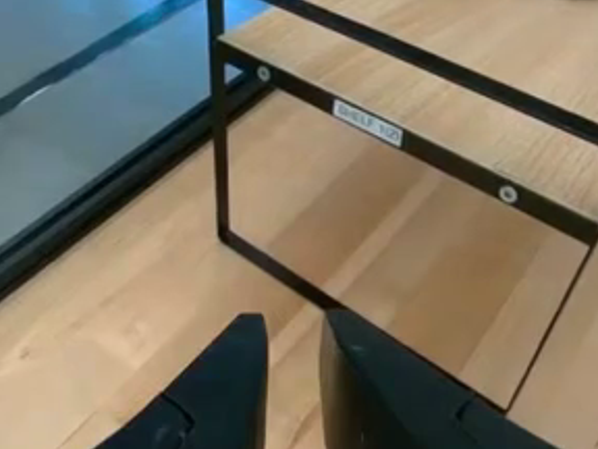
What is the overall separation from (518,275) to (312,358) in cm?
14.7

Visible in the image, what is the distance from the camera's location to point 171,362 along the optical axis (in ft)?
1.22

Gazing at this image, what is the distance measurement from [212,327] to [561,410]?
0.20 m

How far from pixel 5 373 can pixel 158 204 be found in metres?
0.15

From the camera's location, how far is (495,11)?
14.65 inches

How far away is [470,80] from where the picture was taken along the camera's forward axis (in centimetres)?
26.5

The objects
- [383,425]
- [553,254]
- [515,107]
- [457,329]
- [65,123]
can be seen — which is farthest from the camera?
[65,123]

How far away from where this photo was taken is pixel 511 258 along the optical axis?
0.45 metres

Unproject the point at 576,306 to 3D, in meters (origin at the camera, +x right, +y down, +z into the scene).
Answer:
(0.166, 0.050, 0.422)

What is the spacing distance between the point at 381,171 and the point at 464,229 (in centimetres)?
7.5

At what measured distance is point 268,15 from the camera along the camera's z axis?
35.6cm

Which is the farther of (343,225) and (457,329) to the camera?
(343,225)

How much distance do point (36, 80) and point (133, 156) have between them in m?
1.71

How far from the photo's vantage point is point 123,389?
35.8 cm

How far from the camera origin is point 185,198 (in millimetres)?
466

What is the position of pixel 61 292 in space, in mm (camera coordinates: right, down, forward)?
(-146, 42, 400)

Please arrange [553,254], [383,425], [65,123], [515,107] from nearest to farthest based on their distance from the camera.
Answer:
[383,425] < [515,107] < [553,254] < [65,123]

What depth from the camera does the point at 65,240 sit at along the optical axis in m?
0.42

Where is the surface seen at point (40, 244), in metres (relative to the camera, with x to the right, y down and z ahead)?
(-0.163, 0.012, 0.409)

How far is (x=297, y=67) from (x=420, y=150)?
74 mm

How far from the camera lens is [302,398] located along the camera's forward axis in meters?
0.36

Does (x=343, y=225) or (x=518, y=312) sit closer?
(x=518, y=312)

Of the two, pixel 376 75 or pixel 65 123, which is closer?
pixel 376 75
